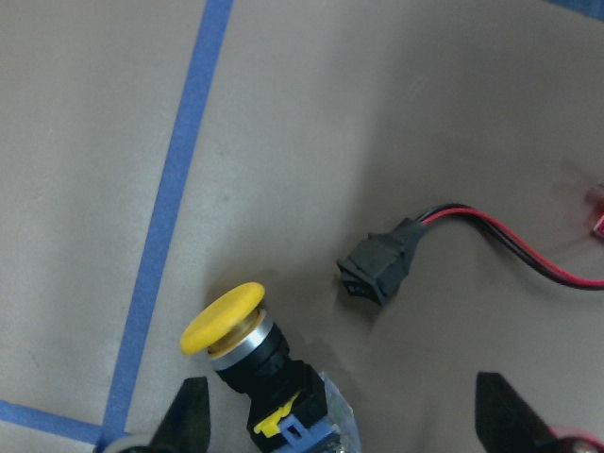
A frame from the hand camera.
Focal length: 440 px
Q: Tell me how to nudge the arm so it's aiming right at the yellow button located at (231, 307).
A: Approximately 3.9 centimeters to the left and 2.8 centimeters up.
